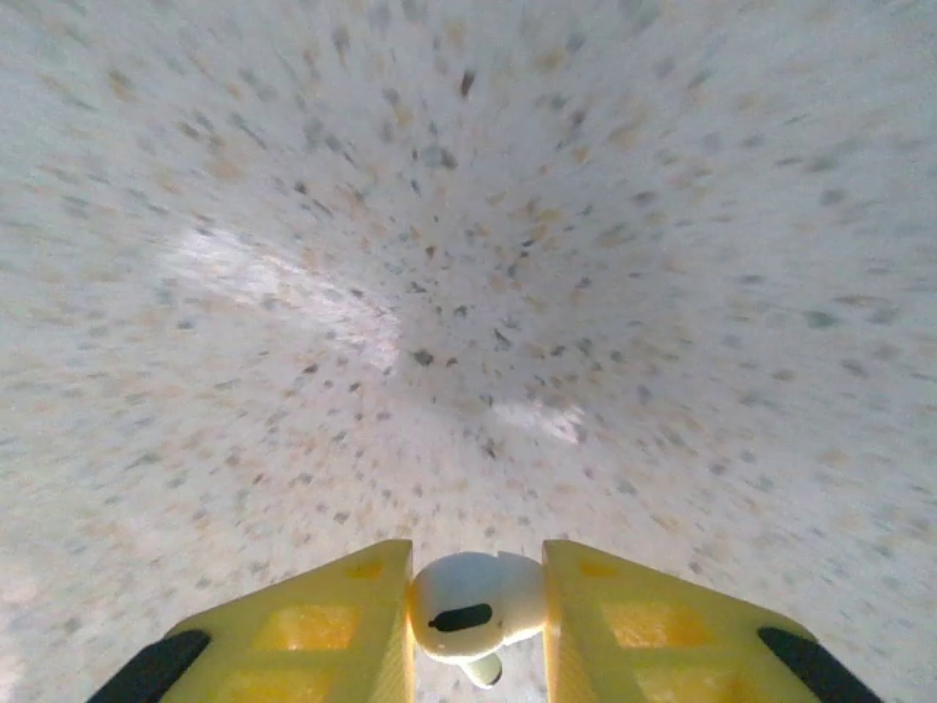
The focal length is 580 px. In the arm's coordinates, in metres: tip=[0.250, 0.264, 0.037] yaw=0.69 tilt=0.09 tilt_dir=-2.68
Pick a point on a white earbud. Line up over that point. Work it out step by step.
White earbud: pixel (476, 604)
Going straight down, the gripper lands at: (479, 570)
Gap right in the image: about 0.000 m
Gap up in the image: about 0.004 m
Image right, in the arm's axes = (cos(yaw), sin(yaw)) = (cos(0.69), sin(0.69)) = (0.771, 0.637)
Image up, in the arm's axes = (-sin(yaw), cos(yaw)) = (-0.637, 0.771)
Move = gap right * image right + gap up * image up = 0.000 * (0.771, 0.637) + 0.004 * (-0.637, 0.771) = (-0.003, 0.003) m
Target = tip + move = (0.250, 0.264) + (-0.003, 0.003) = (0.247, 0.267) m
Length of the move = sqrt((-0.003)^2 + 0.003^2) = 0.004 m
Already lined up (within 0.02 m)? 0.004 < 0.02, so yes
